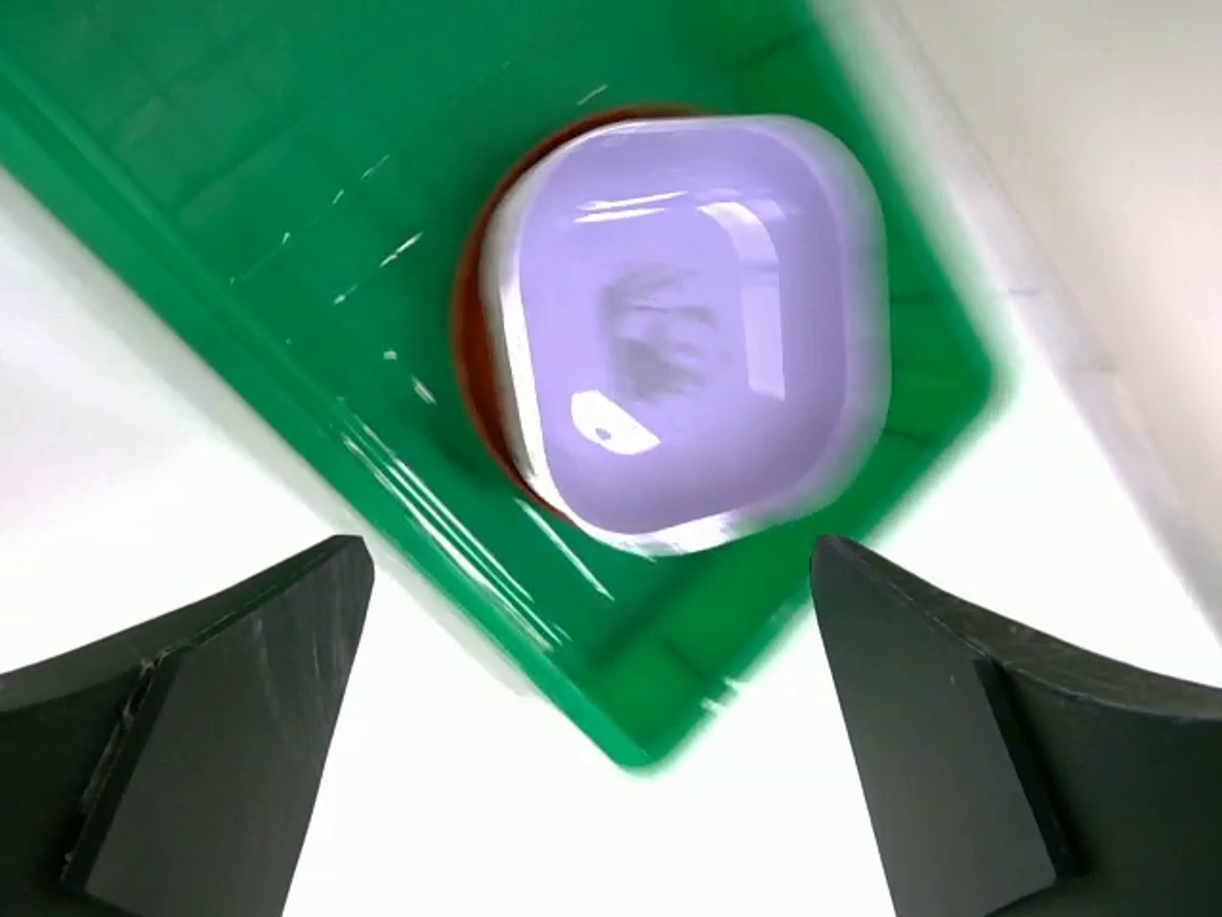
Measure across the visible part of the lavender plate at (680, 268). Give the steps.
Physical size ≈ 16.6 cm
Edge pixels: (676, 118), (693, 550)
Size in the image = √((693 - 676)² + (550 - 118)²) = 432 px
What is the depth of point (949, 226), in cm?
41.4
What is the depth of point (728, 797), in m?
0.408
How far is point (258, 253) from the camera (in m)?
0.274
